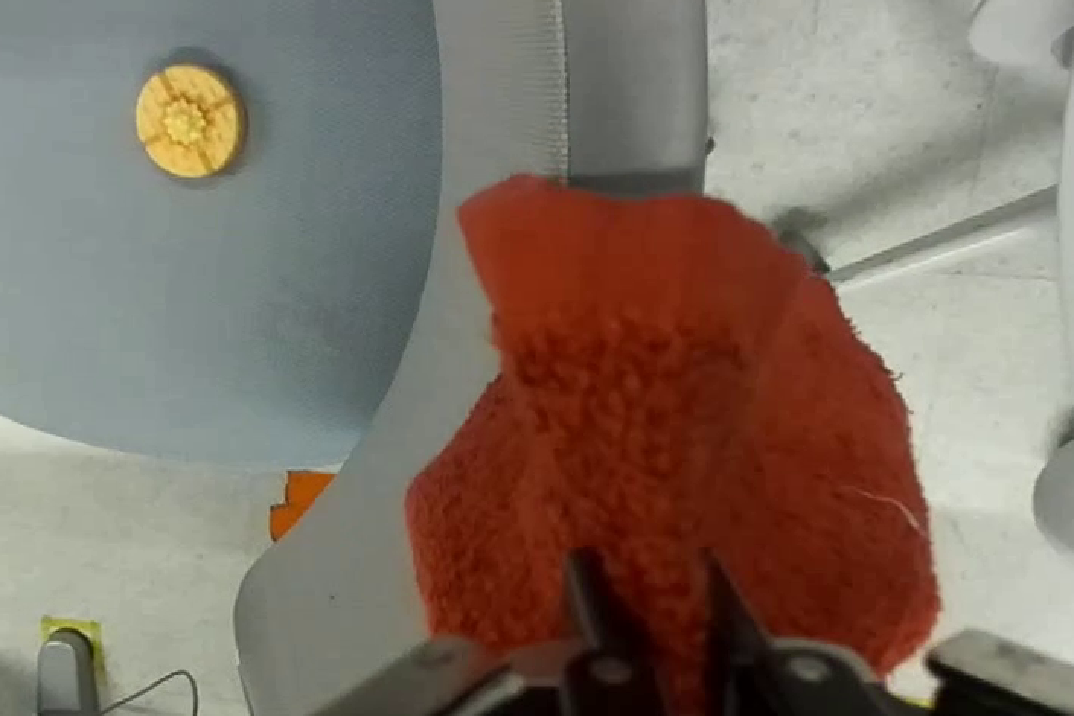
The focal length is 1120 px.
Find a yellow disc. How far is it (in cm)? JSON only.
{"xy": [188, 101], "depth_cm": 73.4}
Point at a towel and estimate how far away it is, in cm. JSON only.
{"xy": [681, 431], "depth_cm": 16.3}
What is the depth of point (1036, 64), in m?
0.66
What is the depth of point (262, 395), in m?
0.82
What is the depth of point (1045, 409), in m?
1.15
